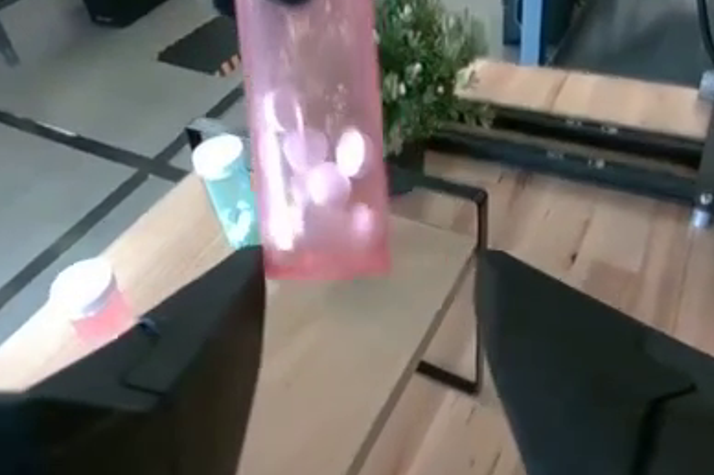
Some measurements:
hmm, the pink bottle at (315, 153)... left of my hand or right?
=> Left, no doubt.
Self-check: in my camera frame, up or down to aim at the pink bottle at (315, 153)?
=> Up, toward the pink bottle at (315, 153).
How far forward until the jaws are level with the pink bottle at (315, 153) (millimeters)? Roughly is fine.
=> Looks like 15mm.
